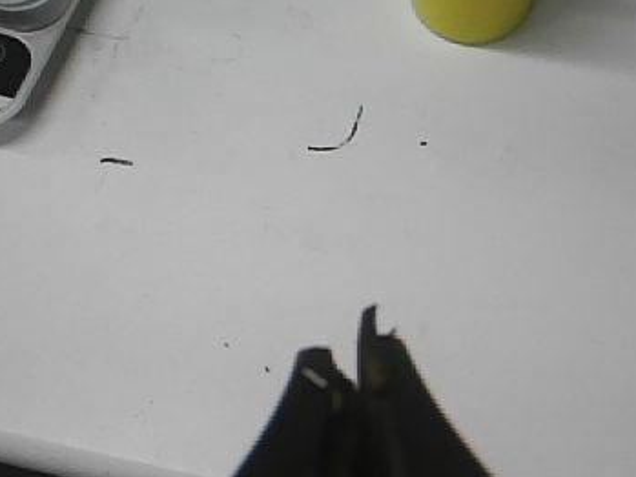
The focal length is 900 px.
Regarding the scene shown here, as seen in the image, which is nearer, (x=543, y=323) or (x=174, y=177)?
(x=543, y=323)

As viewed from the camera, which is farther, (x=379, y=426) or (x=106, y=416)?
(x=106, y=416)

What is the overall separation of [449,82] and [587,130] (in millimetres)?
72

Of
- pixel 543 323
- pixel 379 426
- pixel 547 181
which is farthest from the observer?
pixel 547 181

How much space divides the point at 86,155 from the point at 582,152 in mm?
239

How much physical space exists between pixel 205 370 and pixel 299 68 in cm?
16.2

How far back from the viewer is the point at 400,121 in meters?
0.440

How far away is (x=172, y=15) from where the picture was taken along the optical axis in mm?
465

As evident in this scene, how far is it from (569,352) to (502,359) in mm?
29

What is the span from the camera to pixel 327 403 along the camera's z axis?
0.317 ft

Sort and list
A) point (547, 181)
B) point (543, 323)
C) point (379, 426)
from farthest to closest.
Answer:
point (547, 181), point (543, 323), point (379, 426)

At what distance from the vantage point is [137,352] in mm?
390

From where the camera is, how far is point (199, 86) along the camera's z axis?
1.468 feet

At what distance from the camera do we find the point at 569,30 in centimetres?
46.3

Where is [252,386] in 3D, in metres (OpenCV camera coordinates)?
(-0.027, 0.062, 0.384)

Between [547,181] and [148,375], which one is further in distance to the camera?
[547,181]

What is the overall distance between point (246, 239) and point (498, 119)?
13.8cm

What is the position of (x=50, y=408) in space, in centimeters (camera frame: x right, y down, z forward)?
(-10.9, 6.9, 37.8)

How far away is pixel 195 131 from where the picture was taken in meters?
0.437

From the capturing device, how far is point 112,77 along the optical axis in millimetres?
449

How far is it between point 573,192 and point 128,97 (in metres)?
0.221

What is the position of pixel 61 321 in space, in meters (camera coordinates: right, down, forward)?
(-0.111, 0.035, 0.395)

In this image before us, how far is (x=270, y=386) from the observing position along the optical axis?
384mm
